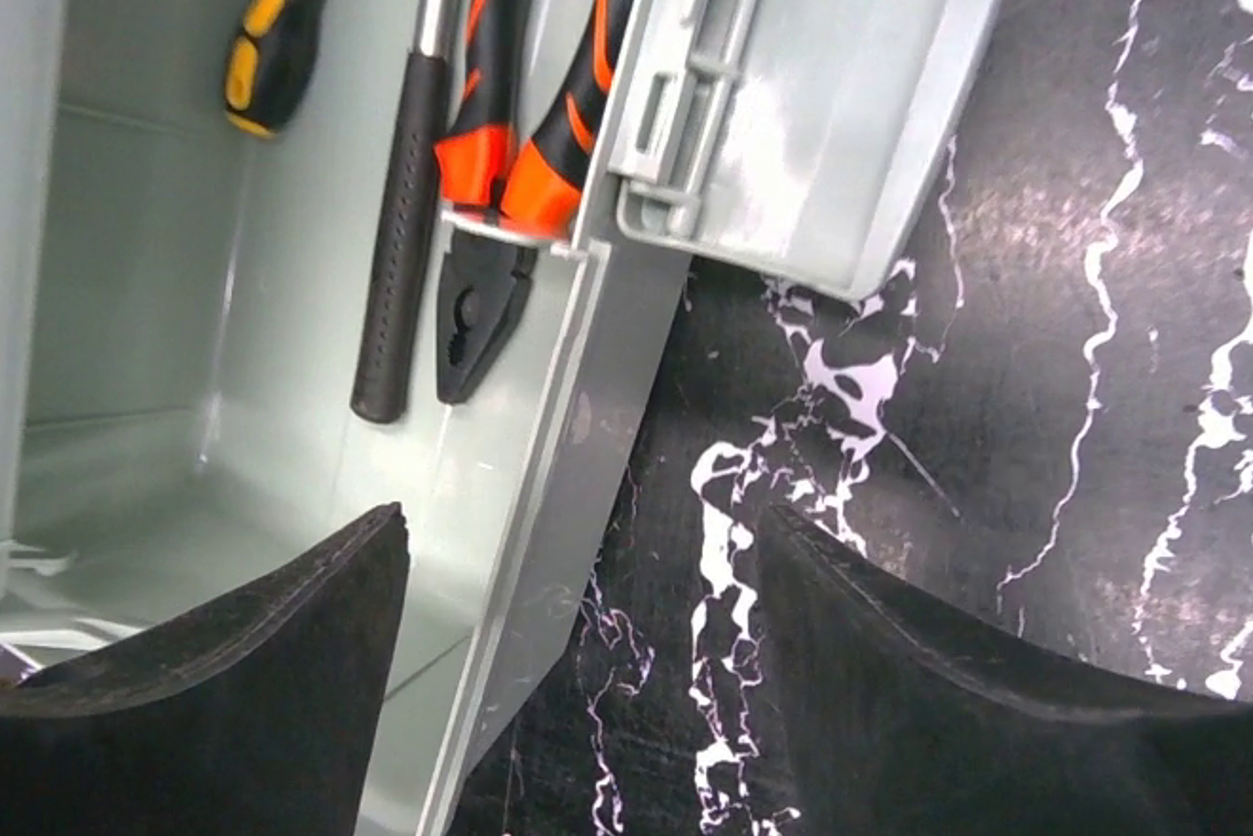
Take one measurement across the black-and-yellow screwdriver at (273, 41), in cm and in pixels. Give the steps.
Actual span ≈ 2.8 cm
Edges: (234, 35), (318, 49)
Apparent span = √((318 - 234)² + (49 - 35)²) = 85 px
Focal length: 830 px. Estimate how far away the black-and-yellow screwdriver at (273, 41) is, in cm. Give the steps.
Depth = focal length × actual span / apparent span = 830 × 2.8 / 85 = 27.3 cm
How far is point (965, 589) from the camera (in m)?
0.24
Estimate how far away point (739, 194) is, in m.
0.16
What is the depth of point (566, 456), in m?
0.19
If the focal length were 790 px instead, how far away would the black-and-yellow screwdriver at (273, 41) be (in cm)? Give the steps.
Depth = focal length × actual span / apparent span = 790 × 2.8 / 85 = 26.0 cm
